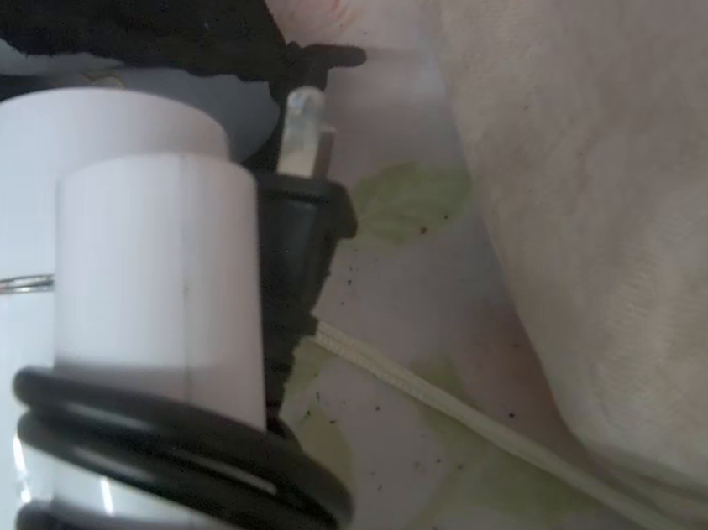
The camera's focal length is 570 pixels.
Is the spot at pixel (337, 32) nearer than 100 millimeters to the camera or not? No.
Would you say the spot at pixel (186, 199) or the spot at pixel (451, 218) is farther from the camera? The spot at pixel (451, 218).
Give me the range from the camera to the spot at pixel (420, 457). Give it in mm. 175 millimeters.
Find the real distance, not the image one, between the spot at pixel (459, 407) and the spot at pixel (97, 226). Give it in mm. 129 millimeters.
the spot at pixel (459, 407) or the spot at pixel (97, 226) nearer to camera The spot at pixel (97, 226).
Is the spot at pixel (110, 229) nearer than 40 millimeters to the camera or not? No.
